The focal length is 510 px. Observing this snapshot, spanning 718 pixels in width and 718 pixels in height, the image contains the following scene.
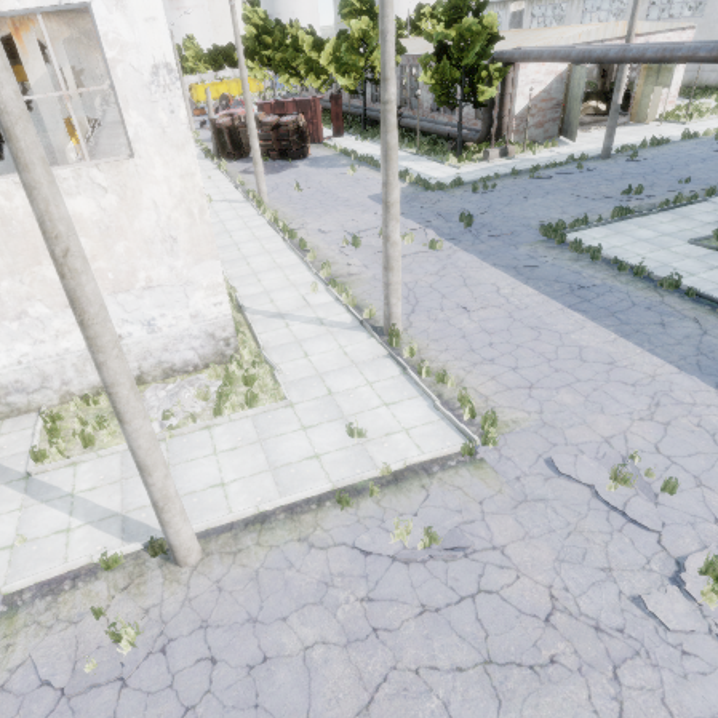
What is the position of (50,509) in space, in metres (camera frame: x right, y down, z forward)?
(-6.19, 3.02, 9.51)

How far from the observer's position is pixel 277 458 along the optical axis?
1051cm

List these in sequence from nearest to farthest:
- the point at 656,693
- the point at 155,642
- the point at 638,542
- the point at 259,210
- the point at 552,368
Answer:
1. the point at 656,693
2. the point at 155,642
3. the point at 638,542
4. the point at 552,368
5. the point at 259,210

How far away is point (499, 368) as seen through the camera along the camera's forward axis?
1296 centimetres

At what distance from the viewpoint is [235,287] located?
18.5 meters

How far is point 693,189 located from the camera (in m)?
23.9

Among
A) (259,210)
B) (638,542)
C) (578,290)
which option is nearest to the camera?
(638,542)

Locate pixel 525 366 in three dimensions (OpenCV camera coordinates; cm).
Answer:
(400, 27, 1295)

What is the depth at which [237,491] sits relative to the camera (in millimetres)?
9709

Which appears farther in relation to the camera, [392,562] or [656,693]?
[392,562]

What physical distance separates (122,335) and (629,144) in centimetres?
3142

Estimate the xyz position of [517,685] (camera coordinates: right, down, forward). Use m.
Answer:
(2.04, 4.26, 6.49)

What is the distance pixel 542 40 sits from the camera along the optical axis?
1330 inches

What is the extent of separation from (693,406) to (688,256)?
344 inches

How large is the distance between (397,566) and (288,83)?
5800 centimetres

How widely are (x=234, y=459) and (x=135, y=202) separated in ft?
20.1

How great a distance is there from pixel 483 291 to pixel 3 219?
512 inches

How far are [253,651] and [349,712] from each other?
1.61 m

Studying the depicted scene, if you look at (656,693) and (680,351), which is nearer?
(656,693)

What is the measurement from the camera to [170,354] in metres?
13.2

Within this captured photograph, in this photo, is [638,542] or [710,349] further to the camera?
[710,349]

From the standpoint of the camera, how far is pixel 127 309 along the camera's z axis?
12278 millimetres

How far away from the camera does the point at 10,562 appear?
27.6 ft
